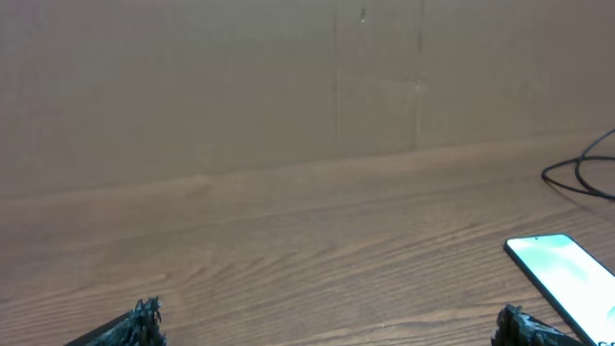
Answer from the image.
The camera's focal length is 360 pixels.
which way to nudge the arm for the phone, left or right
Right

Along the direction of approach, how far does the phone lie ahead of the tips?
155 mm

